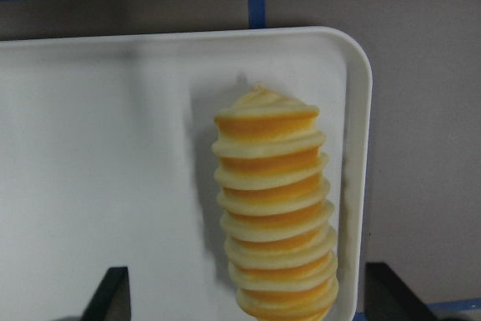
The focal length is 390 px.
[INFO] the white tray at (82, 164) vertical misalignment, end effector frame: up: 29 millimetres
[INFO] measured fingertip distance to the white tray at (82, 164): 129 millimetres
